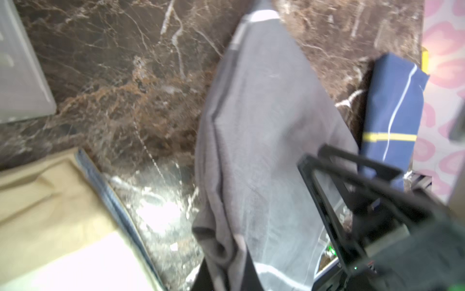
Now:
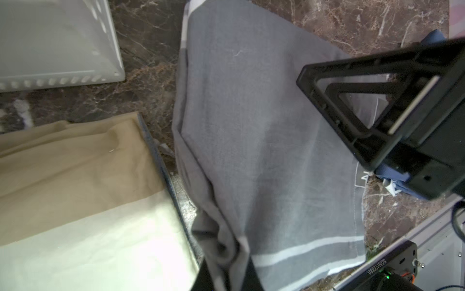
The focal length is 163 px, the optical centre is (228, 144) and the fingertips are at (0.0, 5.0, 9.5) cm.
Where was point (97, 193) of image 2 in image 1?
[32, 248]
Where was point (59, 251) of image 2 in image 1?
out of view
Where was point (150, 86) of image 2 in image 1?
[91, 116]
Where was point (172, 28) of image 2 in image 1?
[111, 45]
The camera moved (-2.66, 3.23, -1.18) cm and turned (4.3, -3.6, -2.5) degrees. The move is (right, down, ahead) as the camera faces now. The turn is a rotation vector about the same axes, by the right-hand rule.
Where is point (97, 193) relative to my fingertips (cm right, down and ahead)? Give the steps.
Match in image 1: (32, 248)
Lens distortion: small
With the camera's turn undone = (32, 248) rotated by (-4.3, 3.6, 2.5) degrees = (43, 249)
Shift in y = 249 − 193 = 56 px
Pixels from centre = 249 − 144 = 105 px
Depth = (focal length × move down − pixels from centre × move ahead) ÷ shift = (163 × 3.23 − 105 × (-1.18)) ÷ 56 = (526.49 − (-123.9)) ÷ 56 = 650.39 ÷ 56 = 11.6 cm
Right of the camera ≈ -9.3 cm
Down from the camera ≈ 3.2 cm
Offset = (right, down, depth) − fingertips = (-9.3, 3.2, 11.6) − (0.0, 5.0, 9.5) = (-9.3, -1.8, 2.1) cm
If I closed now, would that point be between the fingertips? no
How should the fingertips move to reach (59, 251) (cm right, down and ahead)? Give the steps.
Match in image 1: out of view, so can't triangulate
Depth by eye ≈ 11.4 cm
Right of the camera ≈ -11.9 cm
Down from the camera ≈ 7.1 cm
Offset = (right, down, depth) − fingertips = (-11.9, 7.1, 11.4) − (0.0, 5.0, 9.5) = (-11.9, 2.1, 1.9) cm
If I closed now, would that point be between the fingertips? no
